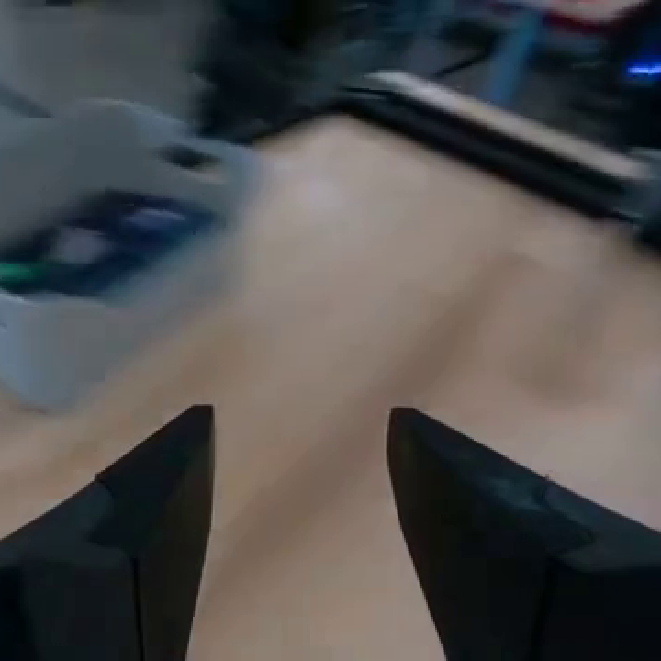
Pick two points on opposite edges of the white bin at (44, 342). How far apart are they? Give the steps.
Real size ≈ 15.5 cm
Edge pixels: (6, 138), (153, 335)
Apparent size = √((153 − 6)² + (335 − 138)²) = 246 px
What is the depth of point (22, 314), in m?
0.27
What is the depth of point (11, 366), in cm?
29.8
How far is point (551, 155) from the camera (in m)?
0.63
